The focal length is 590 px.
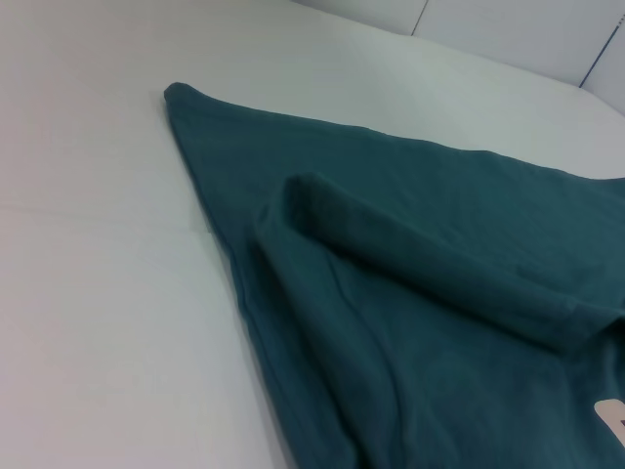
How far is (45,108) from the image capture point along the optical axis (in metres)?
0.38

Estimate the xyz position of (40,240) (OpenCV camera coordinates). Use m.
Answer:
(-0.125, 0.001, 0.283)

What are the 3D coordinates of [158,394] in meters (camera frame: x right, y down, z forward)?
(-0.058, 0.062, 0.237)

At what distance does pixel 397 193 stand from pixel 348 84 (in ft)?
0.74

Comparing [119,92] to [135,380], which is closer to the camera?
[135,380]

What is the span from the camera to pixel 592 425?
313 mm

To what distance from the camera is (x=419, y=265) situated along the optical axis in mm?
349

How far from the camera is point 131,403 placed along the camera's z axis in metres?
0.23

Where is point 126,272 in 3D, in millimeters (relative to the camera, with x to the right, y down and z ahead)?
(-86, 16, 286)

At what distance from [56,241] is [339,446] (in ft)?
0.53

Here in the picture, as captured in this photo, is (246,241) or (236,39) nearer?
(246,241)

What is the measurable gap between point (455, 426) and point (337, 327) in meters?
0.07

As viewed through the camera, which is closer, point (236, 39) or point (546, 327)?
point (546, 327)

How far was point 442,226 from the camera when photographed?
0.44 meters

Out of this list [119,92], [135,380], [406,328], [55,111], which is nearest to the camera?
[135,380]

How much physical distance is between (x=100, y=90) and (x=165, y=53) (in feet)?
0.39

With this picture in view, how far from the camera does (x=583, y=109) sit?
3.139 feet

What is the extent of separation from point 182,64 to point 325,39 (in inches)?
11.54

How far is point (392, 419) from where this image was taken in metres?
0.26

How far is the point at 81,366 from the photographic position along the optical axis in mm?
235

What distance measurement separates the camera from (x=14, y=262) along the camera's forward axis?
266 millimetres

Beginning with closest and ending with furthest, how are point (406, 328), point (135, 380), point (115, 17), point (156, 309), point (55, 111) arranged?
point (135, 380) < point (156, 309) < point (406, 328) < point (55, 111) < point (115, 17)

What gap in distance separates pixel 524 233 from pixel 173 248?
30.0 cm
